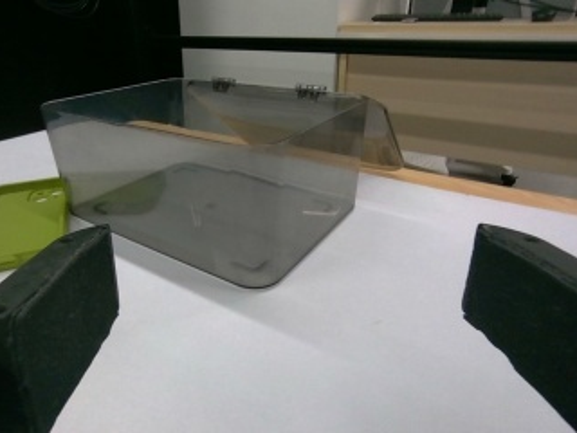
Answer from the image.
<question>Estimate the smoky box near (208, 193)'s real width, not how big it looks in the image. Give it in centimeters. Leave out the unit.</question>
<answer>25.5</answer>
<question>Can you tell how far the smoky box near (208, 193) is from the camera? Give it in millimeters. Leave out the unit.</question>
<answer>238</answer>
